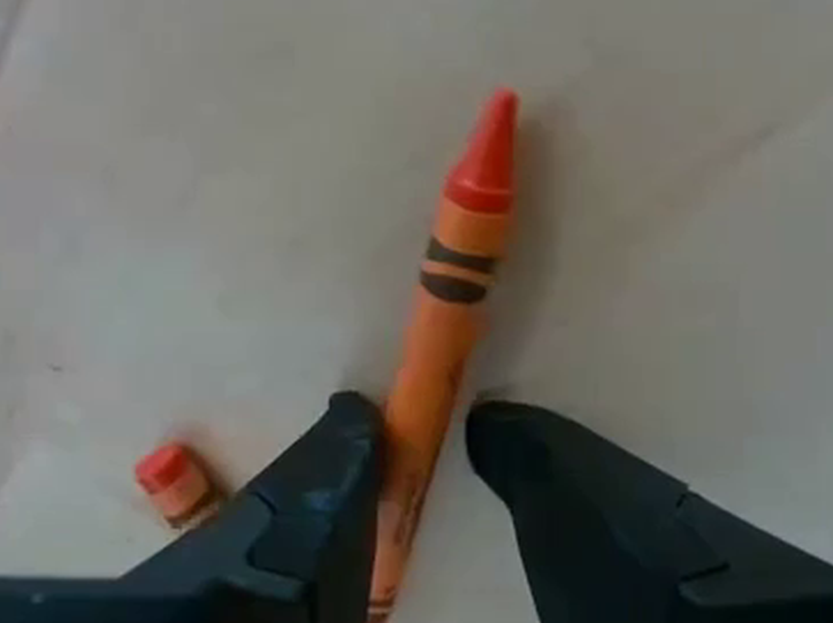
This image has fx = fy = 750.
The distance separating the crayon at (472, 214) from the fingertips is 4.1 cm.
